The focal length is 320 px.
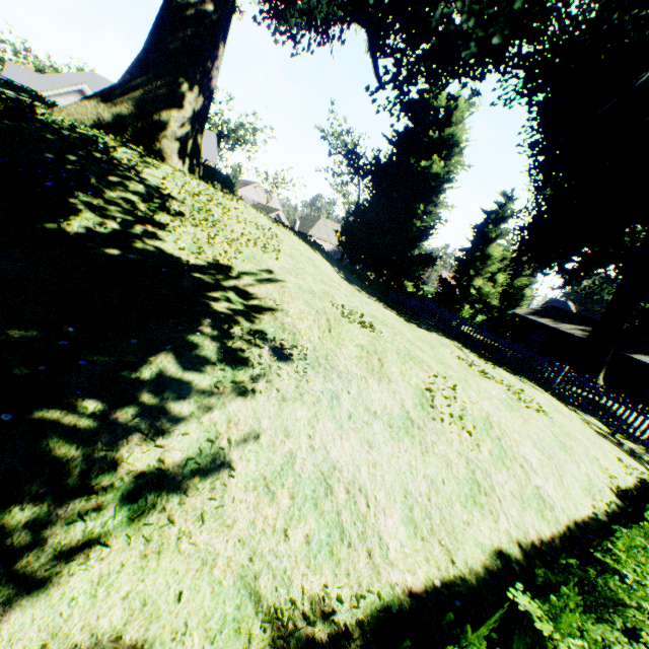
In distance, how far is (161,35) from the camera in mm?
10031

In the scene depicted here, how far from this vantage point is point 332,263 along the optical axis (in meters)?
15.4

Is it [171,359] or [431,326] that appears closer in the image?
[171,359]

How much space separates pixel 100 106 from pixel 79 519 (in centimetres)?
1214

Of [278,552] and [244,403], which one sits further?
[244,403]

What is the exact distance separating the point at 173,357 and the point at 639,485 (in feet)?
40.3

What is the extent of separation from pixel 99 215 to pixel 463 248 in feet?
131

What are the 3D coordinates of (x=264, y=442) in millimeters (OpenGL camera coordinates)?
(-801, -1569, -4309)

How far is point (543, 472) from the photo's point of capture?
645 centimetres

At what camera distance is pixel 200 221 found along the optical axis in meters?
8.61

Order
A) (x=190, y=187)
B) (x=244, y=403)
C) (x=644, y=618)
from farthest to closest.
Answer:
(x=190, y=187), (x=244, y=403), (x=644, y=618)

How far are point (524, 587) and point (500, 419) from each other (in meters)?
3.18

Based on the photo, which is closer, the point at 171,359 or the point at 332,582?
the point at 332,582

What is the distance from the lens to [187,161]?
11.8m

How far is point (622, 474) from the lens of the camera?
8820mm

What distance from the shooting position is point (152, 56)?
33.3 feet

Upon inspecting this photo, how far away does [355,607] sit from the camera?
3.39m

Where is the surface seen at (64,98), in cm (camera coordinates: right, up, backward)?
(-2342, 2032, -2922)

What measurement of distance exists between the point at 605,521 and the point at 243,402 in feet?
25.6

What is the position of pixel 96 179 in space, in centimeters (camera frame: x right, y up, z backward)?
(-550, 349, -784)

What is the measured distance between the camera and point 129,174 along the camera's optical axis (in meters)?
8.77

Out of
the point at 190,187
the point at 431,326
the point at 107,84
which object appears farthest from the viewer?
the point at 107,84

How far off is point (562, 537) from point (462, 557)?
2.70m
